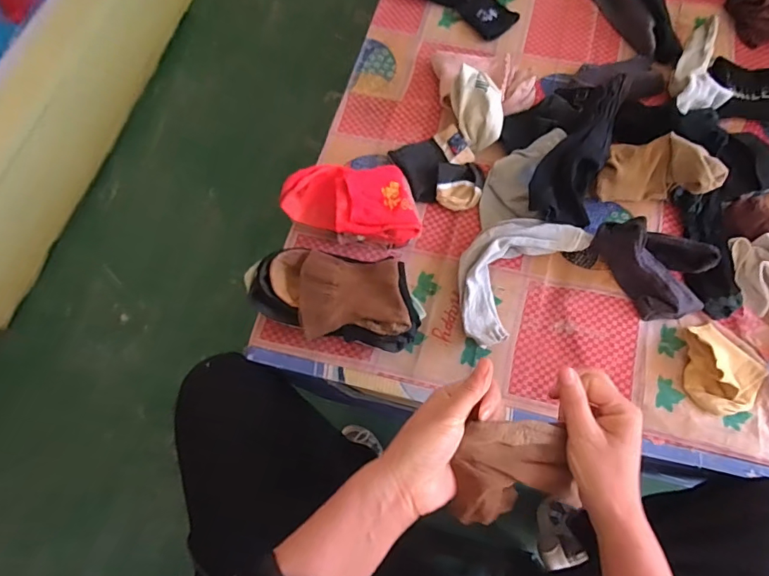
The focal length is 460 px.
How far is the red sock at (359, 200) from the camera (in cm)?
60.7
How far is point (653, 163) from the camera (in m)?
0.56
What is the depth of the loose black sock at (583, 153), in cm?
62.2
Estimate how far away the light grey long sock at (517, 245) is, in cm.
58.3
